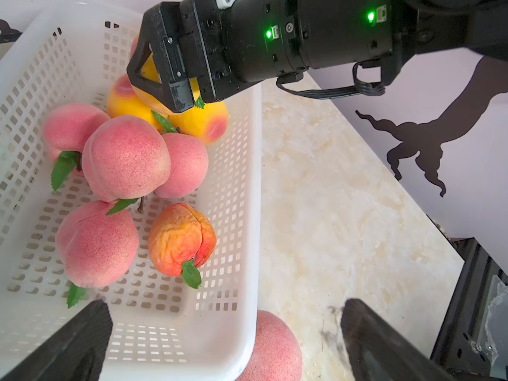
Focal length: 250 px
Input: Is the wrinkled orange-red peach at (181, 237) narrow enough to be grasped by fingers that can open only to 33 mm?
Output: no
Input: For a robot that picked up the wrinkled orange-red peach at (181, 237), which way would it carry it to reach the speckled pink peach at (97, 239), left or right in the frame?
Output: left
